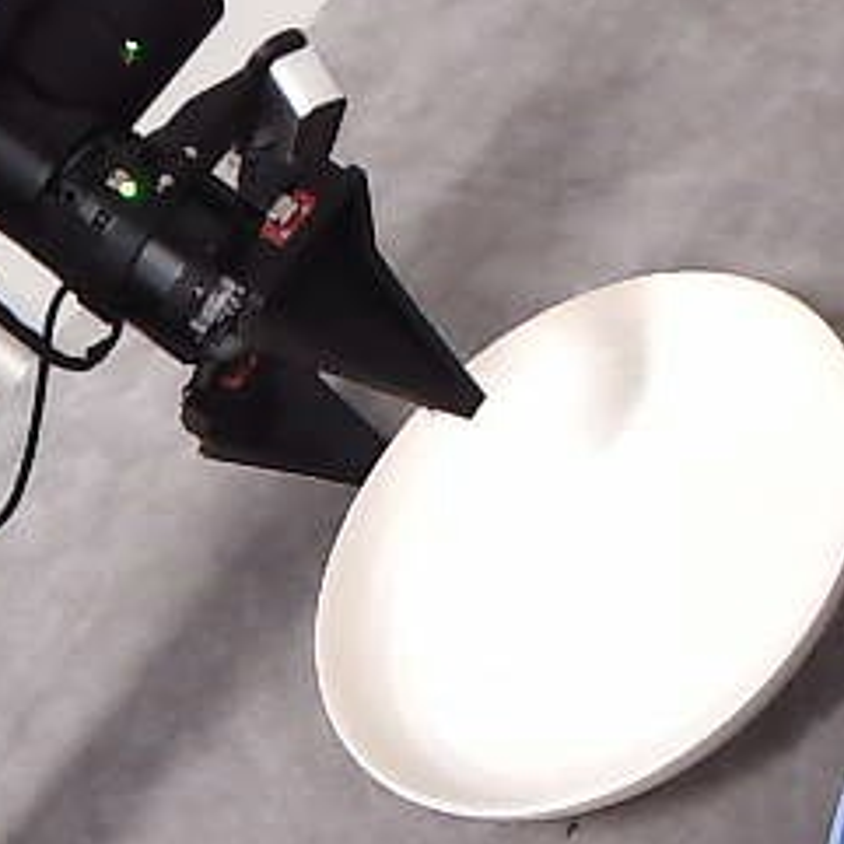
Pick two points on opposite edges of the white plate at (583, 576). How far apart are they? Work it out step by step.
Real span ≈ 19.0 cm
Edges: (362, 765), (834, 337)
Span in pixels = sqrt((834 - 362)^2 + (765 - 337)^2) = 637 px
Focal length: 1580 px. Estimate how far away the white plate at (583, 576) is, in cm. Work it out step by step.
Depth = focal length * real span / span in pixels = 1580 * 19.0 / 637 = 47.1 cm
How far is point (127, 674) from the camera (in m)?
0.630
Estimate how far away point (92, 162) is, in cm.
46.2
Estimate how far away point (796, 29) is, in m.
0.597
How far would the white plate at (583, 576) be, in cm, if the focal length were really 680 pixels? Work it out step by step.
Depth = focal length * real span / span in pixels = 680 * 19.0 / 637 = 20.3 cm
